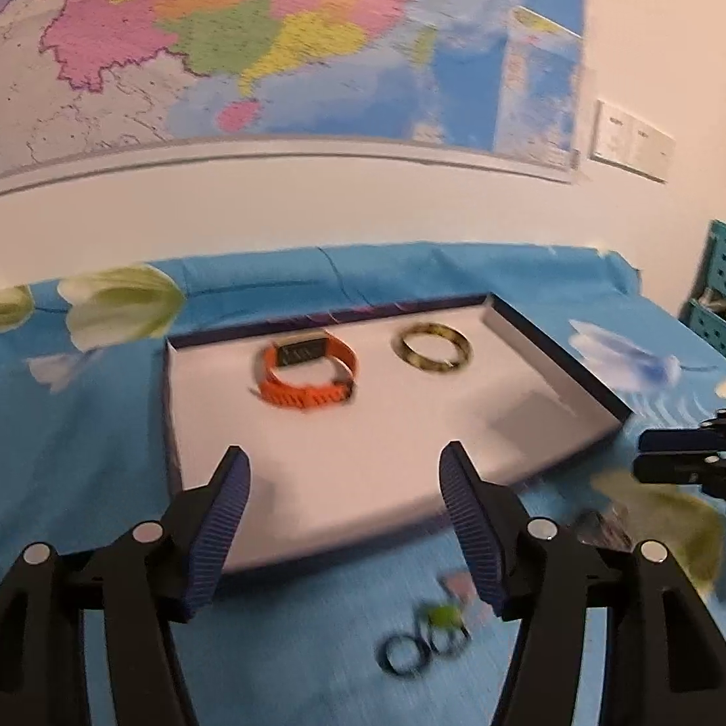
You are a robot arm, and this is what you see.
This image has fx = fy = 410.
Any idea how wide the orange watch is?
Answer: 0.071 metres
